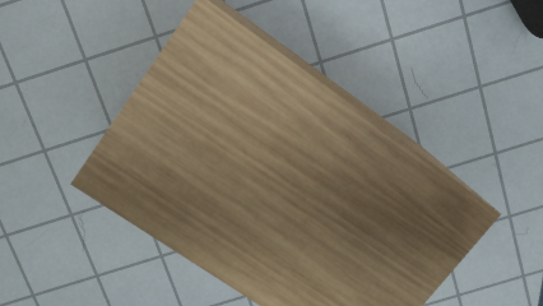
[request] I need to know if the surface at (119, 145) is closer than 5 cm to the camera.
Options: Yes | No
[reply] No
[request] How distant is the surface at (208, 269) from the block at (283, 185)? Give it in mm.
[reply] 27 mm
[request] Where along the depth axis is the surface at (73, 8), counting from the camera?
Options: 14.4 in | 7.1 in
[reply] 7.1 in
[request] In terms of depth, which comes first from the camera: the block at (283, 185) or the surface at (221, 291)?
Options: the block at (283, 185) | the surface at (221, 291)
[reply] the block at (283, 185)
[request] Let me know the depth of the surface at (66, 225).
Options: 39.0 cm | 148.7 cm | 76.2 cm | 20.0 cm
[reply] 20.0 cm
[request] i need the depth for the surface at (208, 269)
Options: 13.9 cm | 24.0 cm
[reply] 13.9 cm
